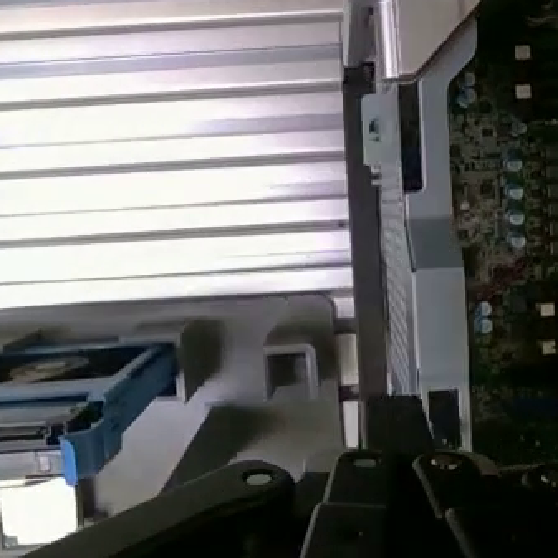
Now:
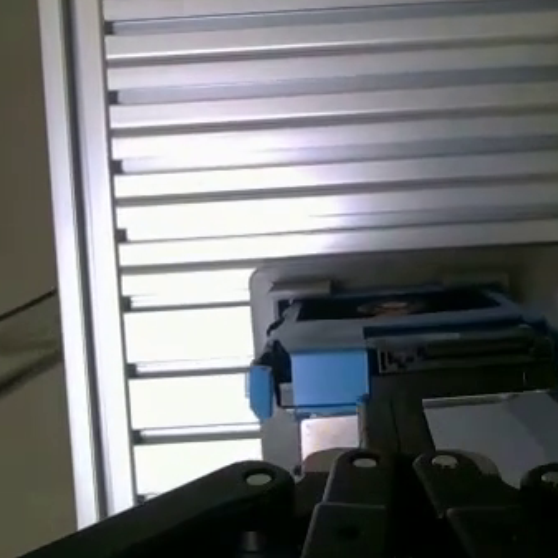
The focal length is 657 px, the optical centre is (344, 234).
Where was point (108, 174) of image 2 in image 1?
out of view
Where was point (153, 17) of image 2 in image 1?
out of view
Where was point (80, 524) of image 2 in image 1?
out of view
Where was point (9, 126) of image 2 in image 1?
out of view
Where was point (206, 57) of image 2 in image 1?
out of view
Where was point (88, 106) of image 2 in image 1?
out of view
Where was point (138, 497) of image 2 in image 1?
out of view
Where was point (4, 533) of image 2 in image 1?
out of view
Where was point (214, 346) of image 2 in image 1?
out of view
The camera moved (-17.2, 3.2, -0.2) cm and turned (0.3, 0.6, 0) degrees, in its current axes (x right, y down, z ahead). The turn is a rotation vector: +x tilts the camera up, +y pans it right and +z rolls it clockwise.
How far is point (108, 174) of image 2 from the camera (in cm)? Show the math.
Same point in image 1: out of view, so can't triangulate
Depth ≈ 37.7 cm
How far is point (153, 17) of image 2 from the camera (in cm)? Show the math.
Same point in image 1: out of view, so can't triangulate
Depth ≈ 37.4 cm
